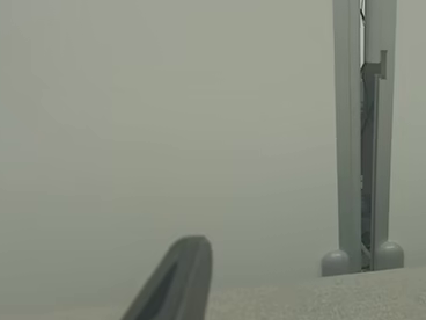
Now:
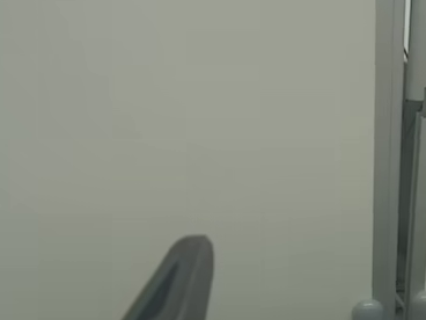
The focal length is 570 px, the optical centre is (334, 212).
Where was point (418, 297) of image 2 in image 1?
[382, 247]
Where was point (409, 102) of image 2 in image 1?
[367, 65]
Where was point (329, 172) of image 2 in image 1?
[294, 131]
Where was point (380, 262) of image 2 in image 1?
[345, 215]
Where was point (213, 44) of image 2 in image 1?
[180, 12]
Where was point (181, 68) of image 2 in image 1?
[150, 35]
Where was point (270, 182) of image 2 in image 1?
[239, 142]
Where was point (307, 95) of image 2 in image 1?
[270, 59]
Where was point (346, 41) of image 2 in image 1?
[305, 6]
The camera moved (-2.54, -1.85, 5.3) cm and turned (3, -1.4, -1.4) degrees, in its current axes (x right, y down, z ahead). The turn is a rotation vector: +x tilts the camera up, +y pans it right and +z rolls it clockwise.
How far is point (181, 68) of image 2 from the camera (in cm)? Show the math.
Same point in image 1: (150, 35)
Lens distortion: small
With the camera's turn undone = (150, 35) rotated by (-3, 1.4, 1.4) degrees = (172, 64)
Disparity in x = 172 − 181 = -9 px, too small to triangulate
Estimated depth ≈ 59.5 cm
